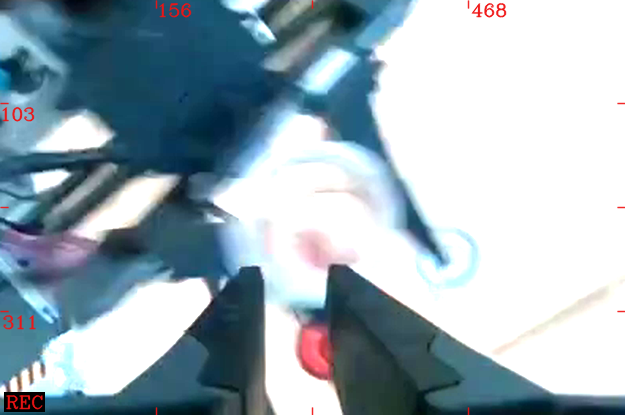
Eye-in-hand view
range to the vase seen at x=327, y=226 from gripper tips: 8.2 centimetres
